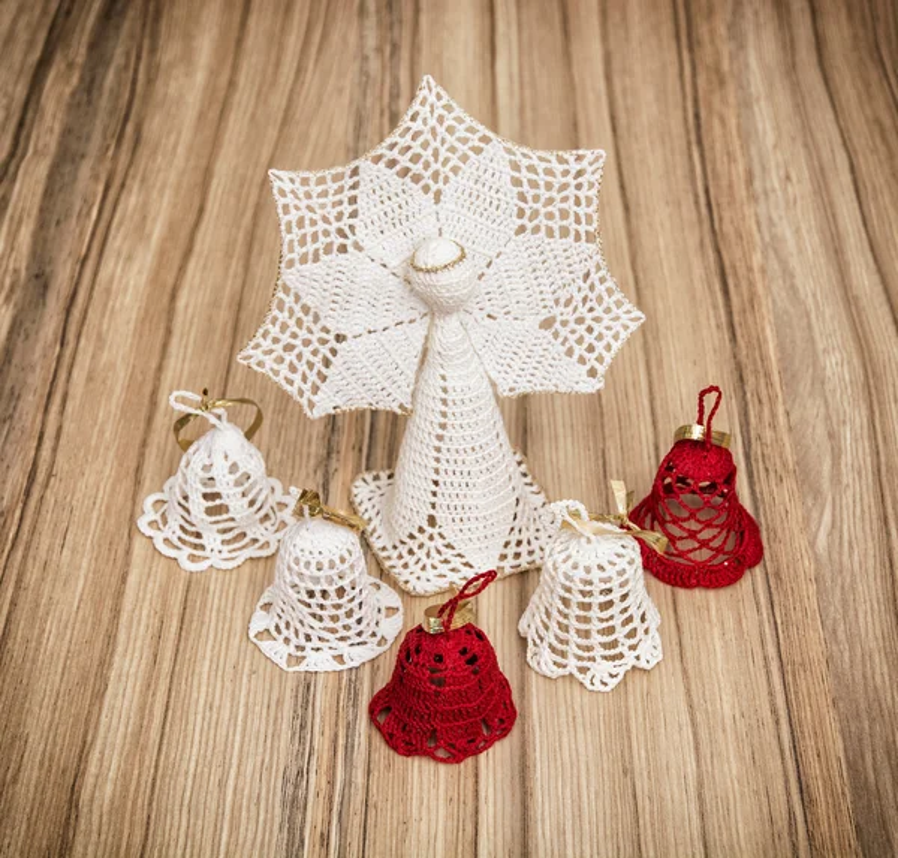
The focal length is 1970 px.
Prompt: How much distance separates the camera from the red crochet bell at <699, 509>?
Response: 31.4 in

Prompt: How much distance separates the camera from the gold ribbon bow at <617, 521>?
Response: 29.1 in

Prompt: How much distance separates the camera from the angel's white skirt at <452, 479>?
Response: 30.5 in

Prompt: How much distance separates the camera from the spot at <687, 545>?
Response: 31.8 in

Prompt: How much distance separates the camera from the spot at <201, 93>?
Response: 40.1 in

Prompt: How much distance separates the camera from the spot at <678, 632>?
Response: 30.6 in

